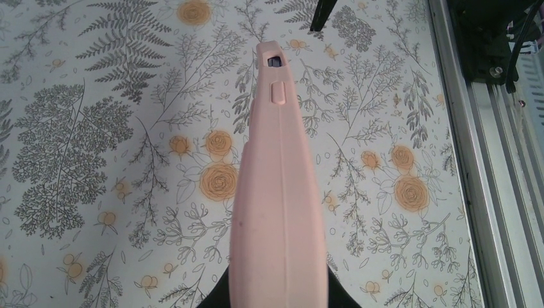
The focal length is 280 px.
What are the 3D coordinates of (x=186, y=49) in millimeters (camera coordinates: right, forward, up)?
(-100, 320, 120)

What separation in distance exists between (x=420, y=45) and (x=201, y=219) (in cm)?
35.5

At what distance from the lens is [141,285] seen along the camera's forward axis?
237 mm

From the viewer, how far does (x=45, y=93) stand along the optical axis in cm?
28.1

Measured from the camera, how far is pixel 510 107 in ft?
1.147

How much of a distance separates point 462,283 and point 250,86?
30.0 cm

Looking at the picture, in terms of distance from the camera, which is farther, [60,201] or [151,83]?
[151,83]

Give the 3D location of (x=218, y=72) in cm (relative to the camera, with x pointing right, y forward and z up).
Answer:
(-6.2, 31.6, 9.1)

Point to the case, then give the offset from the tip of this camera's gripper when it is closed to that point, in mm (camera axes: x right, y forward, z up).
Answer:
[279,192], offset (0, -31, 25)

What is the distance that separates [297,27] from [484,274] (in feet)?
1.133

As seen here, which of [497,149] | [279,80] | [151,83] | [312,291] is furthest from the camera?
[497,149]

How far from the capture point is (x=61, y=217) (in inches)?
9.70

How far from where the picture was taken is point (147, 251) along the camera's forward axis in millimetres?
246

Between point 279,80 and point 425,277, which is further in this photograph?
point 425,277

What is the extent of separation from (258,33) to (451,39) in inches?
10.36

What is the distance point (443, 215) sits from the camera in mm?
295

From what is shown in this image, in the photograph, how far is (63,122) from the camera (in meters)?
0.274

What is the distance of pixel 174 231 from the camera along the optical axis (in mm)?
255
